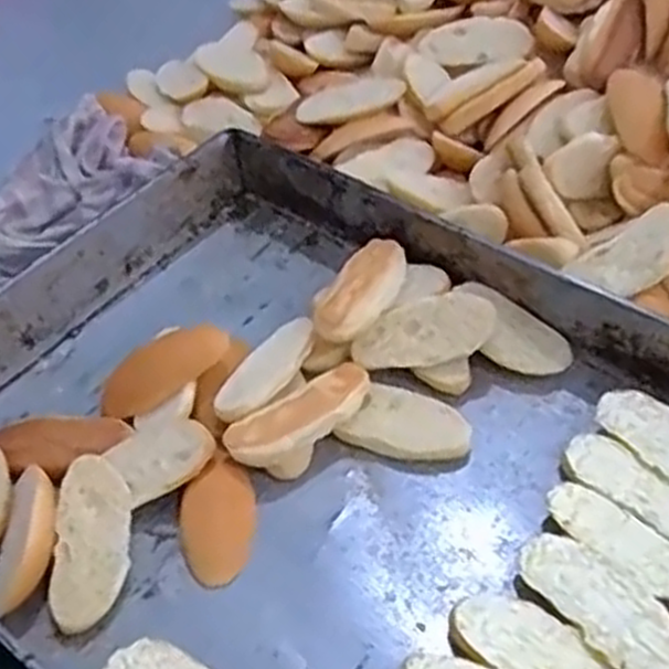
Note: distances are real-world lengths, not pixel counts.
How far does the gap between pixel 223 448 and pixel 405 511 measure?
115 mm

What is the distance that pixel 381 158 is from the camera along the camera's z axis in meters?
0.667

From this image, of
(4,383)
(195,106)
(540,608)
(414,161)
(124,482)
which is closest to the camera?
(540,608)

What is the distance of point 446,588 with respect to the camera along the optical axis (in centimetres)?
46.9

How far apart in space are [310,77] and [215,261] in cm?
22.9

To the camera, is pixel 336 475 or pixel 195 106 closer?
pixel 336 475

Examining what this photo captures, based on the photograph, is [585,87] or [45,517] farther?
[585,87]

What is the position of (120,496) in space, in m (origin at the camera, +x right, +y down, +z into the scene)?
(-0.122, 0.093, 0.499)

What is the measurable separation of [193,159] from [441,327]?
23.0 centimetres

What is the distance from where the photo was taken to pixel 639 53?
2.266ft

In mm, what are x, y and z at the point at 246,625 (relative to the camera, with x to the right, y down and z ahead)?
(-47, 157, 470)

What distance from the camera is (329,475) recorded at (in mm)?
523

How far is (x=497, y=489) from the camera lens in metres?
0.509

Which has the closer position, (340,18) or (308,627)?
(308,627)

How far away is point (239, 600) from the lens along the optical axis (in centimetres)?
47.9

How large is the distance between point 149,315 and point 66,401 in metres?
0.083

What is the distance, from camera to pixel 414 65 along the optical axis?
2.328 ft

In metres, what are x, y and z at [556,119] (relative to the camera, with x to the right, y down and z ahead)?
(0.167, -0.161, 0.652)

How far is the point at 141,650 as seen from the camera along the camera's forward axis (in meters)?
0.441

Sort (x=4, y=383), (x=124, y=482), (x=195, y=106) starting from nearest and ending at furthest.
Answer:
(x=124, y=482) → (x=4, y=383) → (x=195, y=106)

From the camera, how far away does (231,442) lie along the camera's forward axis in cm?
51.3

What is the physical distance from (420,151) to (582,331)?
20.8 cm

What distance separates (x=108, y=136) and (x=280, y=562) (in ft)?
1.288
